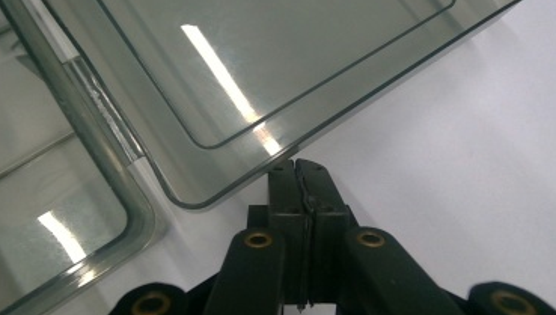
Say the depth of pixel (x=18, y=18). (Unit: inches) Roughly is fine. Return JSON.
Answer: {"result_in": 3}
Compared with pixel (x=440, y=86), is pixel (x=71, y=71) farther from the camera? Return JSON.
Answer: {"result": false}
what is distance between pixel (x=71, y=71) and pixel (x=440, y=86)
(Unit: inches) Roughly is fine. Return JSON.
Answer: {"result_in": 5}
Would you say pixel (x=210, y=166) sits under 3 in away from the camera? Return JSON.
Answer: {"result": false}
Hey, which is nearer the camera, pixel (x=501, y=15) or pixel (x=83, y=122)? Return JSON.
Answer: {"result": "pixel (x=83, y=122)"}
